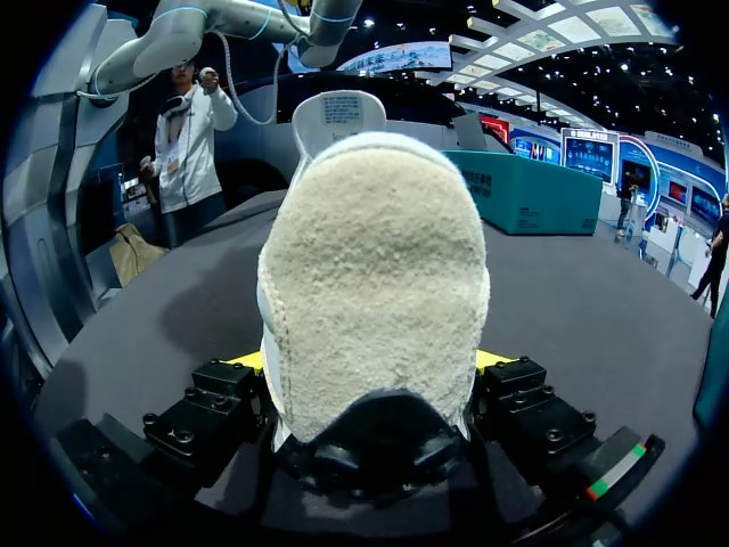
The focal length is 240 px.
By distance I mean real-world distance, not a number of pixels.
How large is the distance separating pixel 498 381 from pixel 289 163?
2.606 metres

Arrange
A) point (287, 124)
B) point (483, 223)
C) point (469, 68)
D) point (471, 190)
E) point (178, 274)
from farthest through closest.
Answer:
point (469, 68) > point (287, 124) > point (471, 190) > point (483, 223) > point (178, 274)

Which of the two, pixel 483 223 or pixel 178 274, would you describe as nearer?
pixel 178 274

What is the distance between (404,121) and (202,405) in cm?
271.2

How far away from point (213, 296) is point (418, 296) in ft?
0.766

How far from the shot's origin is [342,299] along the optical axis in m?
0.054

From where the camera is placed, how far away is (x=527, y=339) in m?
0.152

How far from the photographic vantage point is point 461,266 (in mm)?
57

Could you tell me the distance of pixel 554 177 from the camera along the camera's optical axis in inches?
12.76

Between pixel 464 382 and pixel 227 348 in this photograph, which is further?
pixel 227 348

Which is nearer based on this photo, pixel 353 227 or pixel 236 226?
pixel 353 227

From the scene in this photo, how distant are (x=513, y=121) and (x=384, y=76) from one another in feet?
12.209

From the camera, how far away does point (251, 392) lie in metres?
0.069

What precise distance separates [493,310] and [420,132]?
2.576m

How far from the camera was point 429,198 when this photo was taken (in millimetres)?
53

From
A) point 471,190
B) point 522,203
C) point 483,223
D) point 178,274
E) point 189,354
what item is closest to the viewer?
point 189,354

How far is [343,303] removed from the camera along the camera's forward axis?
5.4 cm

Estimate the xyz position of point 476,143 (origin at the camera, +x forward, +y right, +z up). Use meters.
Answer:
(0.714, 0.373, 0.420)

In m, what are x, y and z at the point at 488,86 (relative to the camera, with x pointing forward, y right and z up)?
(3.765, 2.580, 3.873)

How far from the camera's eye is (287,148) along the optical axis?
7.259 ft

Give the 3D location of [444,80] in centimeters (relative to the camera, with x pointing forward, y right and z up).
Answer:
(373.6, 152.6, 373.8)

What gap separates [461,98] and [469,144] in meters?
4.562

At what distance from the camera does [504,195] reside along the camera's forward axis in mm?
372
